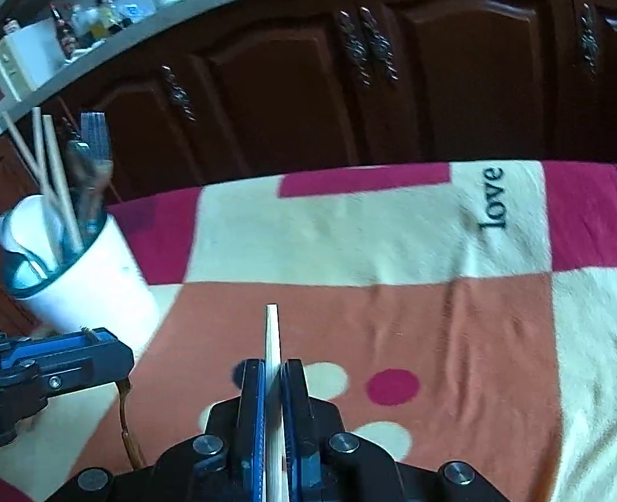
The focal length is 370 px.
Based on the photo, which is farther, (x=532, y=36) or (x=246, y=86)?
(x=246, y=86)

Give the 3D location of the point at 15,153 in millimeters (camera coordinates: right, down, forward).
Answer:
(-1023, -377, 982)

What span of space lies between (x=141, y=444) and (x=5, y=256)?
8.66 inches

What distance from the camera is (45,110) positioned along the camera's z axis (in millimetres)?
836

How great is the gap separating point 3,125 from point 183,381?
4.199 ft

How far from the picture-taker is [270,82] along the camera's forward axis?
2.267 ft

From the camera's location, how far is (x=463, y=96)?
23.90 inches

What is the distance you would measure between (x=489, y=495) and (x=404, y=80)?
686 mm

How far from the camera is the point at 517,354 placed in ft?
0.72

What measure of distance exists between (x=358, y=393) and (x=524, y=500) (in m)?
0.13

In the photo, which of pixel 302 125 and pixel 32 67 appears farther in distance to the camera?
pixel 32 67

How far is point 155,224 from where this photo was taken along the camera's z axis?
1.343 ft

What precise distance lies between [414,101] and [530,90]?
23.4cm

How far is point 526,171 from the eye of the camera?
27.4 cm

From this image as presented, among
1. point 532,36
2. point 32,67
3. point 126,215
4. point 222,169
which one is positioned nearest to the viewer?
point 126,215

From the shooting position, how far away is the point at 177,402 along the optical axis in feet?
0.86

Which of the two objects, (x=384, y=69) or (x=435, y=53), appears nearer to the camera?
(x=435, y=53)

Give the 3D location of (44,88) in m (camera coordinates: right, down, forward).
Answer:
(-0.720, -0.480, 0.771)

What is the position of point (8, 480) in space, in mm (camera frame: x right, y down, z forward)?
(-284, 220, 215)

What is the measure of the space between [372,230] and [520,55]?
0.51 metres

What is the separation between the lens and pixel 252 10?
1.917ft

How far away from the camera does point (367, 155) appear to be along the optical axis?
0.76 metres

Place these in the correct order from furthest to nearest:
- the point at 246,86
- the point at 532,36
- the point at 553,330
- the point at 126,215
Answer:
1. the point at 246,86
2. the point at 532,36
3. the point at 126,215
4. the point at 553,330
